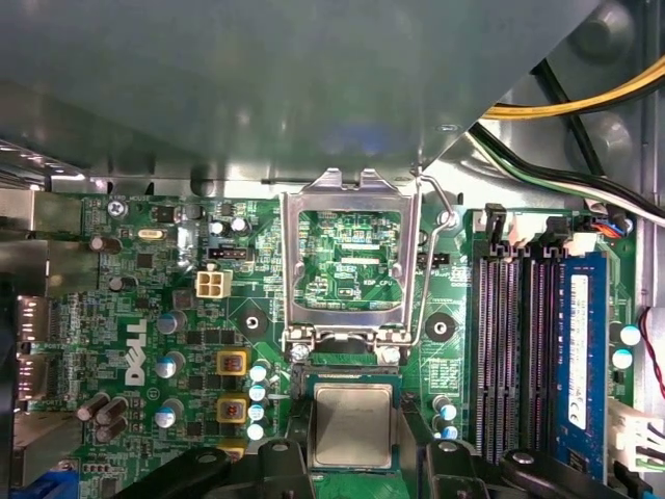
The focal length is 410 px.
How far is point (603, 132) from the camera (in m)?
0.178
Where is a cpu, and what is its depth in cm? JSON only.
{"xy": [353, 424], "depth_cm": 15.7}
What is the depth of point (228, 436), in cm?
16.2
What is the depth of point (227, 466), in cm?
9.7
